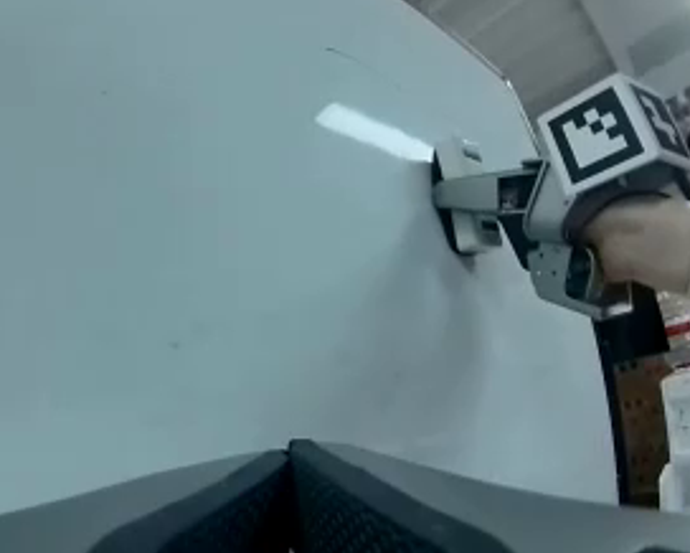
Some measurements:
Of point (435, 211) and point (272, 427), the camera is closer to point (272, 427).
Ranking point (26, 62) and point (511, 120) by depth, the farther comes out as point (511, 120).
Comparing point (16, 407) and point (163, 424), the smaller distance from the camera belongs to point (16, 407).
From the lens, point (536, 358) is about 0.41 m away.
The direct distance between point (163, 424) and point (536, 358) works out to 0.39 m.
Taking depth into account, point (511, 120) and point (272, 427) are 0.68 m apart.
